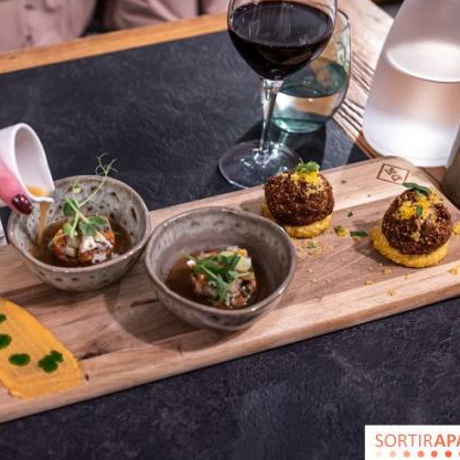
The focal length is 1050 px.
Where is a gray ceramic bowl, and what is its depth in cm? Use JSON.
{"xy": [218, 236], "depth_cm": 70.4}
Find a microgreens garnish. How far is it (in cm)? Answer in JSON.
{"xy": [76, 205], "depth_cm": 71.8}
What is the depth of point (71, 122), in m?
0.88
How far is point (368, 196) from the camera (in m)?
0.77
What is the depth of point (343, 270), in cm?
70.8
